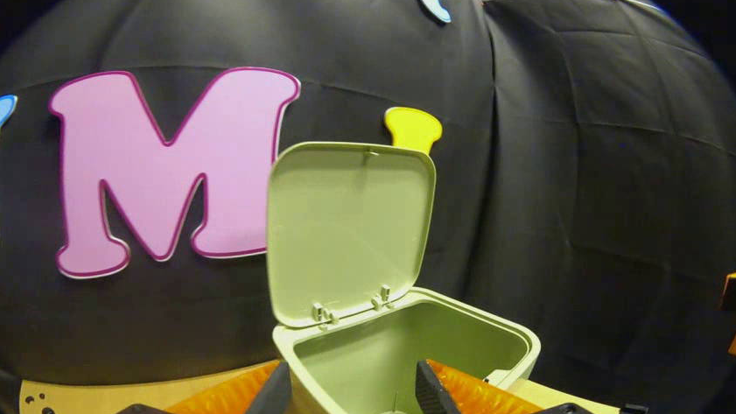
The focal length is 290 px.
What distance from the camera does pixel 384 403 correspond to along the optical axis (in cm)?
36.0

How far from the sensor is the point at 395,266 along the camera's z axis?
305mm

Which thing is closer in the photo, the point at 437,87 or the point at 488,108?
the point at 437,87

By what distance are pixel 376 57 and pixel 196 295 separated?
1.780ft

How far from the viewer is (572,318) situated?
58.0 centimetres

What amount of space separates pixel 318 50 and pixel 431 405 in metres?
0.504

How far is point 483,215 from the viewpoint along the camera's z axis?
81.4 cm

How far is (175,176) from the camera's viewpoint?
0.292 meters

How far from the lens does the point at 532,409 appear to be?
0.225ft

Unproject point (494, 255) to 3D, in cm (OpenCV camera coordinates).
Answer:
(38.7, 15.5, 78.2)

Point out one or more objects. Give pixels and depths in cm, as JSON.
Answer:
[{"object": "garbage bin", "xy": [402, 382], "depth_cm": 35.8}]

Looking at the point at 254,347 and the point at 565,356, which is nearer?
the point at 254,347

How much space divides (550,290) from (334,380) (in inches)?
28.28

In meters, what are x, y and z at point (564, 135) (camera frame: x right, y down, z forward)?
(0.616, -0.279, 0.696)

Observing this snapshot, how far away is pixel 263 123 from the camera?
14.00 inches

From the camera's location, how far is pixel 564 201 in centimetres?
69.4

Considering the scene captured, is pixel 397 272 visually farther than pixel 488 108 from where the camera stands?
No

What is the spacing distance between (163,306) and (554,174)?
996 millimetres
